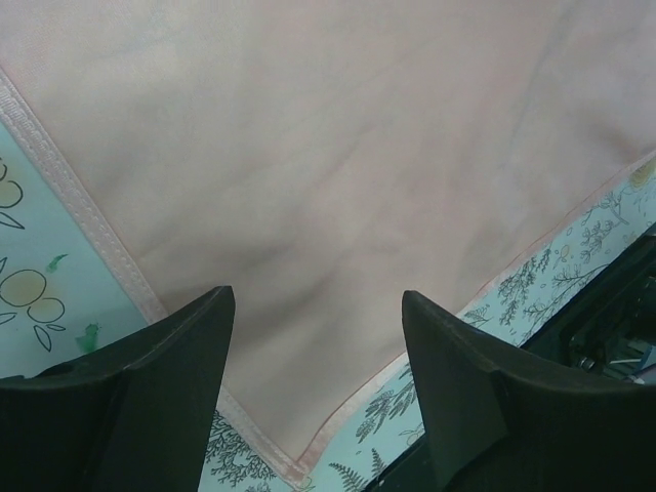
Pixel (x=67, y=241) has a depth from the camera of 126 millimetres.
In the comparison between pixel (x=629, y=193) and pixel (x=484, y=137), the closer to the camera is pixel (x=484, y=137).
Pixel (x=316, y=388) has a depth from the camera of 193 millimetres.
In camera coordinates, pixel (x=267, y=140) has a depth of 148 millimetres.
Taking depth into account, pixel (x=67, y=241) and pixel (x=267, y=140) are 75 millimetres apart.
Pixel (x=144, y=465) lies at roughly 78 millimetres from the camera.
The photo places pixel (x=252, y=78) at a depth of 140 millimetres.
